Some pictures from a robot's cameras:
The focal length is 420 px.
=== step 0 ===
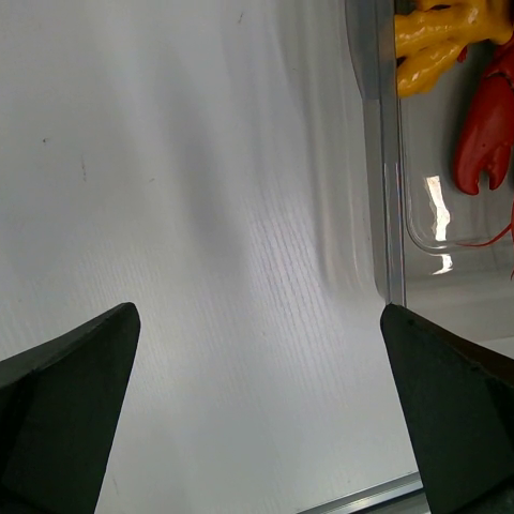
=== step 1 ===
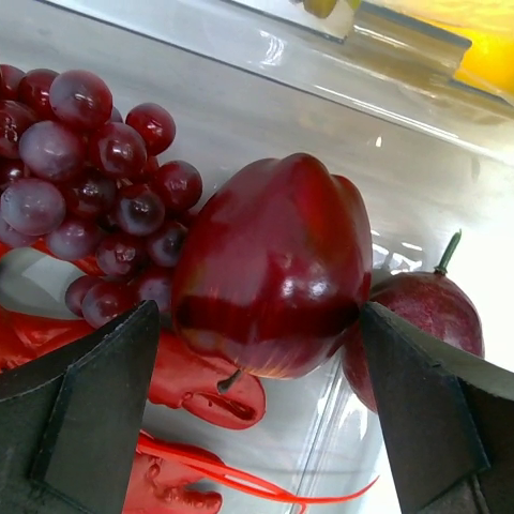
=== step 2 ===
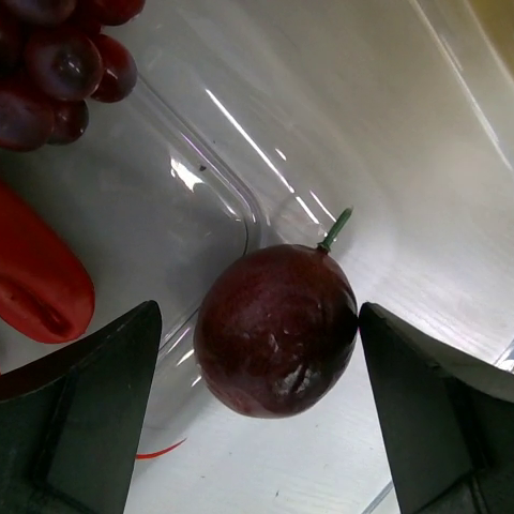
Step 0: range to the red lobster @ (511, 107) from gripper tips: 11 in.
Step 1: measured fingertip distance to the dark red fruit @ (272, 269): 1 in.
